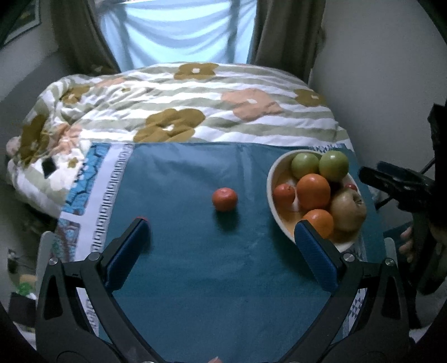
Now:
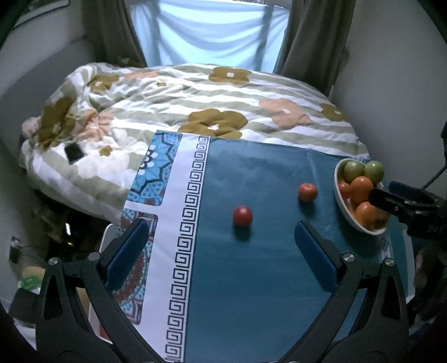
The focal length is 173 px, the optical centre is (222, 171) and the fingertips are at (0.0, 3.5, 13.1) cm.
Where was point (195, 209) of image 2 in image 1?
[106, 218]
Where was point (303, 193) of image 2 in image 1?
[217, 201]
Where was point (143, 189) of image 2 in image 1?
[74, 200]
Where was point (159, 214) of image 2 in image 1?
[81, 223]
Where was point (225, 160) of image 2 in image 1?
[143, 167]
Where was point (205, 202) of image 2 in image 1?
[116, 211]
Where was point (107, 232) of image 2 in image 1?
[44, 239]
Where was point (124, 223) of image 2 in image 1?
[59, 231]
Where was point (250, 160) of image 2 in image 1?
[169, 165]
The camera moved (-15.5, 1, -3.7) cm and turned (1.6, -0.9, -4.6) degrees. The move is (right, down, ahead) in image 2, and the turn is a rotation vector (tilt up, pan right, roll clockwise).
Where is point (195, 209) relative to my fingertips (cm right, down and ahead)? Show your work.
Same point in image 1: (106, 218)
Lens distortion: too large to triangulate
Depth ≈ 27.4 cm
Right of the camera = (x - centre x) * depth / focal length = (195 - 222) * 27.4 / 173 = -4.3 cm
Down from the camera = (y - centre y) * depth / focal length = (209 - 171) * 27.4 / 173 = 6.0 cm
From the fingertips = (right, down, depth) - fingertips = (-4.3, 6.0, 27.4) - (0.0, 3.5, 13.1) = (-4.3, 2.5, 14.3) cm
Would the fingertips close on that exact spot? no
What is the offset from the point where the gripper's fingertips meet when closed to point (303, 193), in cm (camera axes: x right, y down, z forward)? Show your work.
Same point in image 1: (217, 201)
Lens distortion: too large to triangulate
Depth ≈ 28.6 cm
Right of the camera ≈ 14.6 cm
Down from the camera ≈ 3.9 cm
From the fingertips = (right, down, depth) - fingertips = (14.6, 3.9, 28.6) - (0.0, 3.5, 13.1) = (14.6, 0.4, 15.5) cm
Would the fingertips close on that exact spot? no
